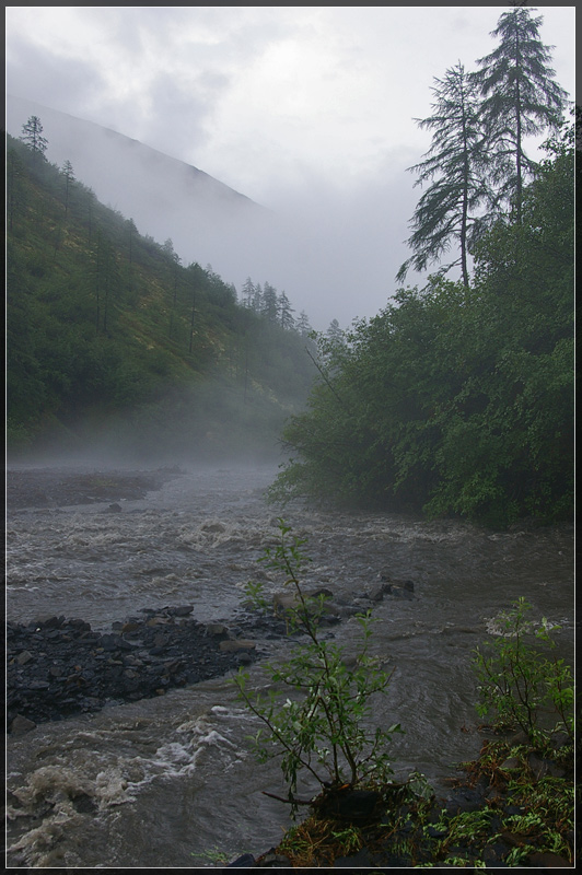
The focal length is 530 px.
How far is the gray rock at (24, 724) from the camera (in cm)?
530.1
